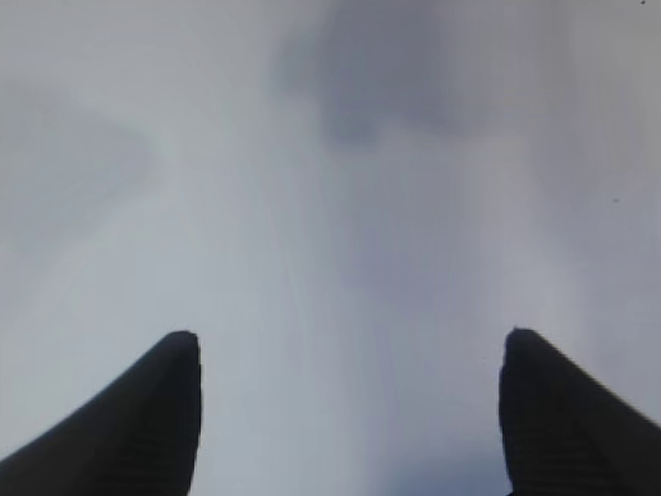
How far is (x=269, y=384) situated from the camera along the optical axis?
0.288 m

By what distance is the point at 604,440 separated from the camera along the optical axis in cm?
8.2

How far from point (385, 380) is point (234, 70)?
6.12 inches

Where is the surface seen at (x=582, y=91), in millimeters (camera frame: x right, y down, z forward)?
(118, -74, 291)

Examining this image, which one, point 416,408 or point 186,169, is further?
point 416,408

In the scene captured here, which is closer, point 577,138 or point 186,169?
point 186,169

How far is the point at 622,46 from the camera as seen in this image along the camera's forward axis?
29.1cm

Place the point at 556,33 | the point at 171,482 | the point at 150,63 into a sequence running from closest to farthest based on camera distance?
the point at 171,482 < the point at 150,63 < the point at 556,33

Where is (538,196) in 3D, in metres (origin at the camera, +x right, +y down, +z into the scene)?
(0.098, -0.024, 0.295)

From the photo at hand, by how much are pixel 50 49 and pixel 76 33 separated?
12 mm

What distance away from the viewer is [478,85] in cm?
28.4

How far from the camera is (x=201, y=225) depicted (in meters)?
0.276

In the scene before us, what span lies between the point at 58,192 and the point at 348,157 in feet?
0.407

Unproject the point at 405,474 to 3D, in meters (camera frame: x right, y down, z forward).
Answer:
(0.035, 0.106, 0.302)

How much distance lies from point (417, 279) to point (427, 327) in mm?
23

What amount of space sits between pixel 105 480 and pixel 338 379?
21.7 centimetres

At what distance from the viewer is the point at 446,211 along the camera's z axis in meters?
0.290

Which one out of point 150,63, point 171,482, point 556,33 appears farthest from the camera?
point 556,33

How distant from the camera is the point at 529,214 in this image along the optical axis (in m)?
0.295

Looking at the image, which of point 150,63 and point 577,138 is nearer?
point 150,63

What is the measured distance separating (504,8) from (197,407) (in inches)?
9.38

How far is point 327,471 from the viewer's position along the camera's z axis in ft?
0.972

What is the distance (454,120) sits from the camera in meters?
0.285
